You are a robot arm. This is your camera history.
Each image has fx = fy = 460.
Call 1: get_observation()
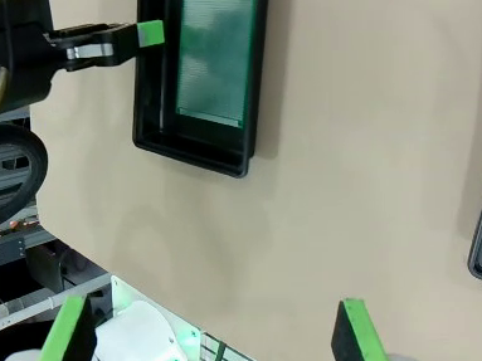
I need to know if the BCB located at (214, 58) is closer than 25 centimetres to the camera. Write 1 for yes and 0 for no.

0

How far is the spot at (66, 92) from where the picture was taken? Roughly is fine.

56 centimetres

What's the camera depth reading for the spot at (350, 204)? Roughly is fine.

34 centimetres

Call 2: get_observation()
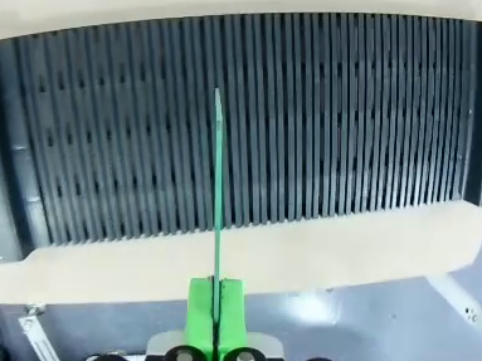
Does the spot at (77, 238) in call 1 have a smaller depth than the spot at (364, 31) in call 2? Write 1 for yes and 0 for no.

0

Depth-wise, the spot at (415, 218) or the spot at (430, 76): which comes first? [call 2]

the spot at (430, 76)

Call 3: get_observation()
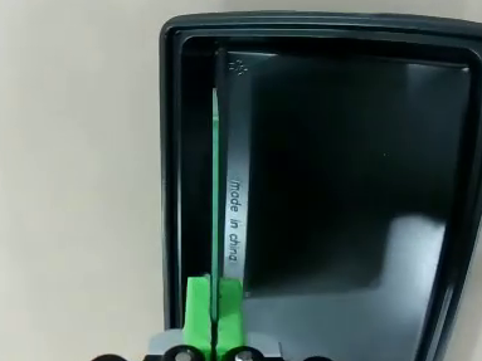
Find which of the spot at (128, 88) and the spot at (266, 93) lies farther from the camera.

the spot at (128, 88)

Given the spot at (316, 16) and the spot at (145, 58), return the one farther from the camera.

the spot at (145, 58)

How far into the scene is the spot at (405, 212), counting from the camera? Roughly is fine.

18 centimetres

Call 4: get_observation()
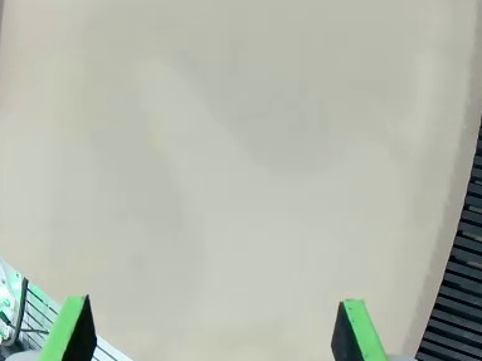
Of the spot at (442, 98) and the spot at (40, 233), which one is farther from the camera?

the spot at (40, 233)

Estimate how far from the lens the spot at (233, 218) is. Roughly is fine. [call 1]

42 centimetres

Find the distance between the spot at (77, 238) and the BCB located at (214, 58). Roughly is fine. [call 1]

37 centimetres

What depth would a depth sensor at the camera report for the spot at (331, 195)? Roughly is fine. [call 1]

35 centimetres

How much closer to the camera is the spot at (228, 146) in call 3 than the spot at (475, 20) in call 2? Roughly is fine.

15 centimetres

